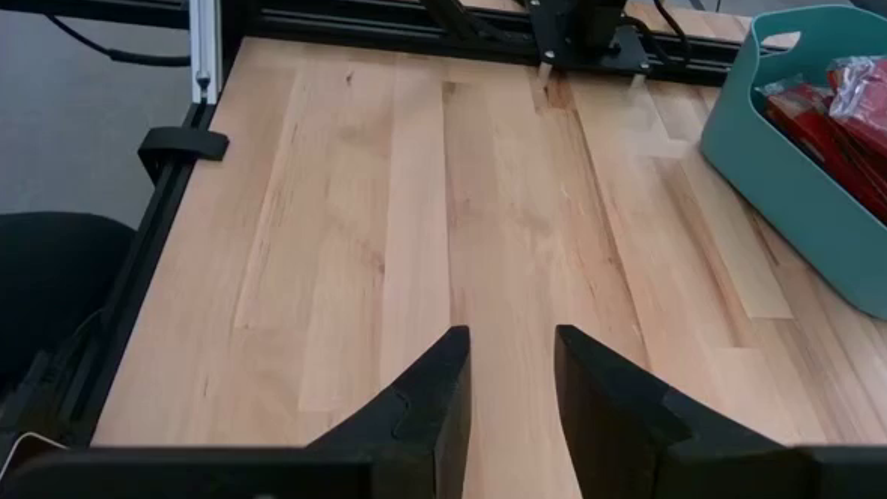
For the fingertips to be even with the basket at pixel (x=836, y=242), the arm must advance twenty-six centimetres.
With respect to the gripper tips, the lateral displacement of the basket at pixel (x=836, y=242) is twenty-eight centimetres to the right.
